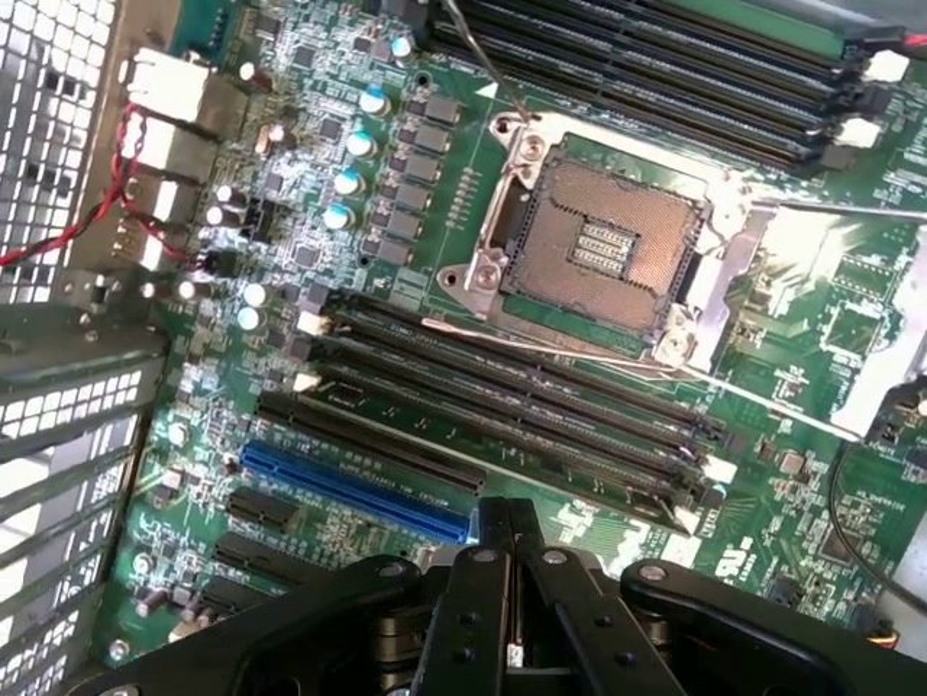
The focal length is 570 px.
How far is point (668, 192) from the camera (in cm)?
19.5
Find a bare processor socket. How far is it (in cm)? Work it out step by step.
Pixel: (609, 239)
Opposite edges: (523, 220), (684, 274)
Span in the image = √((684 - 523)² + (274 - 220)²) = 170 px
Real span ≈ 5.9 cm
Depth = focal length · real span / span in the image = 570 · 5.9 / 170 = 19.8 cm
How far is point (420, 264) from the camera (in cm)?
20.8
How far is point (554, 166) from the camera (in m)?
0.196
